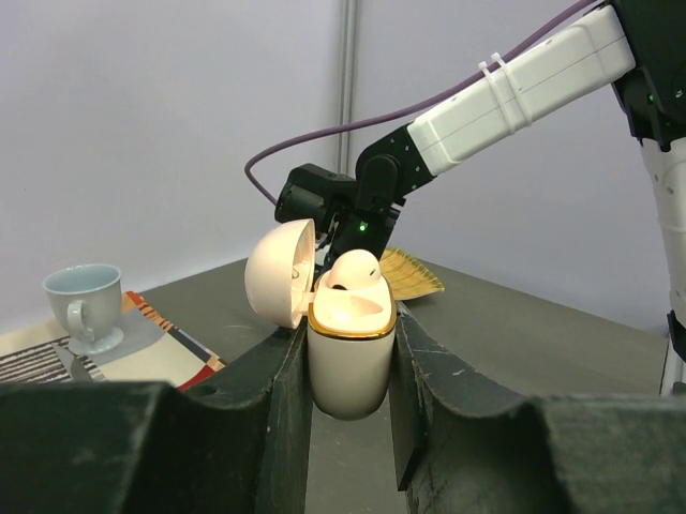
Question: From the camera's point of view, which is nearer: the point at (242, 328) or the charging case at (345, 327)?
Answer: The charging case at (345, 327) sits closer.

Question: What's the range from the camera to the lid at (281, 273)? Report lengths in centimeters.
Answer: 10 cm.

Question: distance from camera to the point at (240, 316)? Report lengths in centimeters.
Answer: Roughly 64 cm from the viewpoint.

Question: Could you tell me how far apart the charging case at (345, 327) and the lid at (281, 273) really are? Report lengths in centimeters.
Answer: Just about 2 cm.

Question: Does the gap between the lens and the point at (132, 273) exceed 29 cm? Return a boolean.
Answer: true

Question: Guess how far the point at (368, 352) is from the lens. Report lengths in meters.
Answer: Estimated at 0.10 m.

